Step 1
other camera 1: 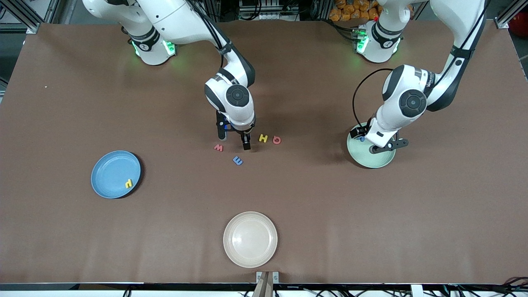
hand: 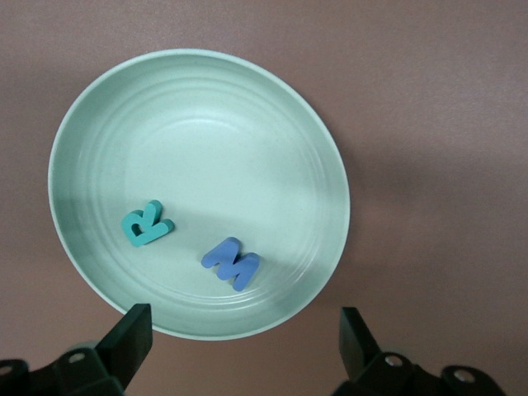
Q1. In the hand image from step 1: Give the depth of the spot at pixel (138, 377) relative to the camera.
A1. Approximately 292 mm

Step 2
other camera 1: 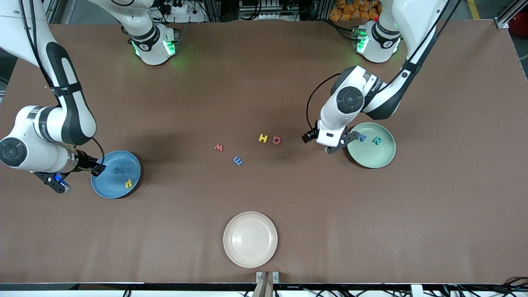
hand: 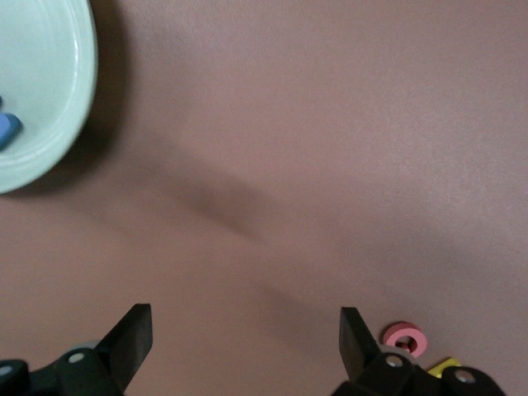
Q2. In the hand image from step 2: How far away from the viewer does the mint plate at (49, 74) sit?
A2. Approximately 208 mm

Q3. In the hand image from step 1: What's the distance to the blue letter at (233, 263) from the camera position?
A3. Approximately 238 mm

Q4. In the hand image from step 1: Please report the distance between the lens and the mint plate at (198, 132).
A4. Approximately 216 mm

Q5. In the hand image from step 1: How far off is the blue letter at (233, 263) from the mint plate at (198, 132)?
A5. Approximately 98 mm

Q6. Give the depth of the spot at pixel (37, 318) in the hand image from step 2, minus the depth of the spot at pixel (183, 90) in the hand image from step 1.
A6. 68 mm

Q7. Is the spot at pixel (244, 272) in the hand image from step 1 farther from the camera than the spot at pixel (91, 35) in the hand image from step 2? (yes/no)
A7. Yes

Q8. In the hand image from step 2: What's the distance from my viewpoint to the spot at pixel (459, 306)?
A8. Approximately 254 mm

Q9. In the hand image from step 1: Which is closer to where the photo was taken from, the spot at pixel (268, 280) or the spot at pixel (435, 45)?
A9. The spot at pixel (435, 45)

